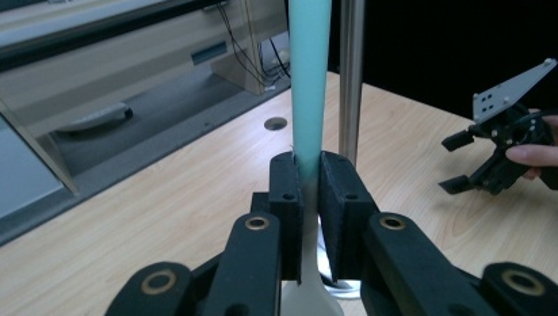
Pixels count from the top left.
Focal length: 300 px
The estimated depth of the spot at pixel [351, 195] from the camera is 78 mm.
Relative to the spatula at [308, 99], the spot at pixel [228, 63] is further back by 1957 mm.
Of the spot at pixel [10, 285] and the spot at pixel [405, 252], the camera is farther from the spot at pixel [10, 285].
The distance of the spot at pixel [195, 252] from the spatula at [308, 99] is about 375 mm.
In camera coordinates, the spot at pixel [195, 252] has a depth of 408 mm.
